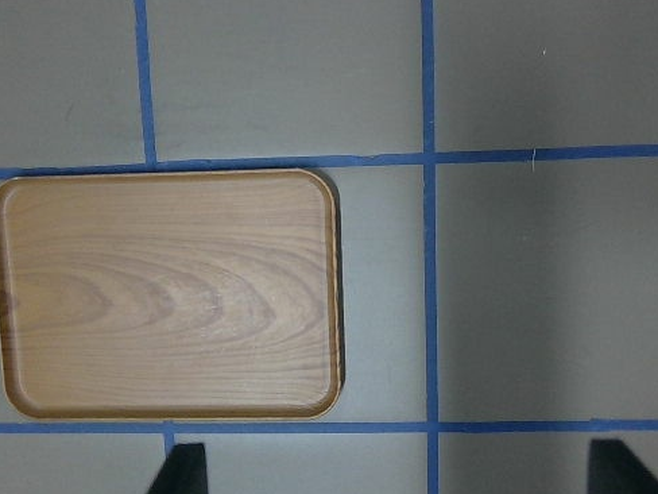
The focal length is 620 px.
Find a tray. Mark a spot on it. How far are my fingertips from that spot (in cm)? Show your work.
Where the fingertips would meet: pixel (393, 455), depth ≈ 16.0 cm
Tray: pixel (162, 296), depth ≈ 55.7 cm
Forward = object depth − fingertip depth = 55.7 − 16.0 = 39.7 cm
Right of the fingertips ≈ -17.7 cm
Down from the fingertips ≈ 0.2 cm
Total distance = √(forward² + right² + down²) = √(39.7² + (-17.7)² + 0.2²) = 43.5 cm
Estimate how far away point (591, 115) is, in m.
0.518
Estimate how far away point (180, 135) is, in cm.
54.1
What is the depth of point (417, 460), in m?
0.563
